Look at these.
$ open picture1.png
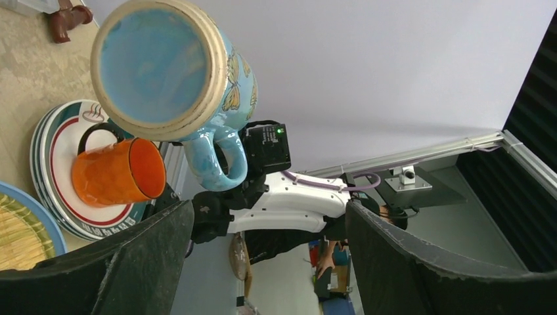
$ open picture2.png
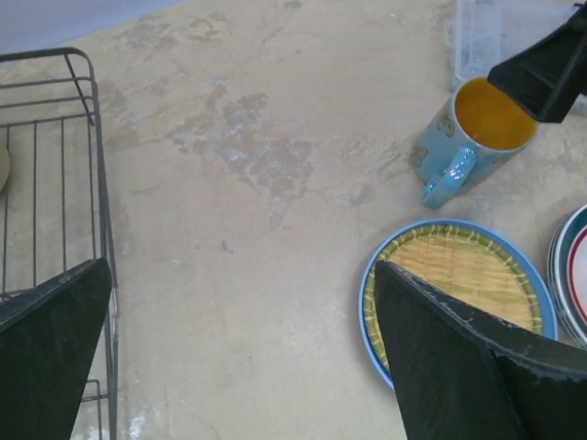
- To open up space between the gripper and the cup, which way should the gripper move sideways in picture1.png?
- right
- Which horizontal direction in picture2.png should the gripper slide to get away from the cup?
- left
